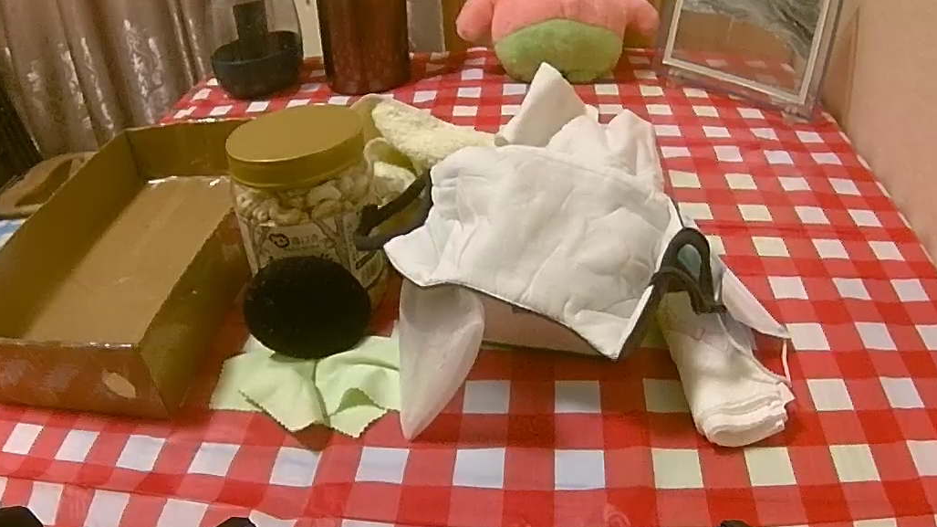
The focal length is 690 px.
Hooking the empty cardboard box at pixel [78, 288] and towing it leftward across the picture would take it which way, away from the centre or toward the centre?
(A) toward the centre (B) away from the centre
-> B
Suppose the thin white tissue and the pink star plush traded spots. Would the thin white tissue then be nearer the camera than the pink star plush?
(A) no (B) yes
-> A
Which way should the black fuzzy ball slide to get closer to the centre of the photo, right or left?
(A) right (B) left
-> A
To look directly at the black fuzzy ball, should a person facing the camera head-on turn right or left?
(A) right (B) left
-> A
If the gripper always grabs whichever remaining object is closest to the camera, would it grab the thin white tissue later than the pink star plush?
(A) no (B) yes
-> A
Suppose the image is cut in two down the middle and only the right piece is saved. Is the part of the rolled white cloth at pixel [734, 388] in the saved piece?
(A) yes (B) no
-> A
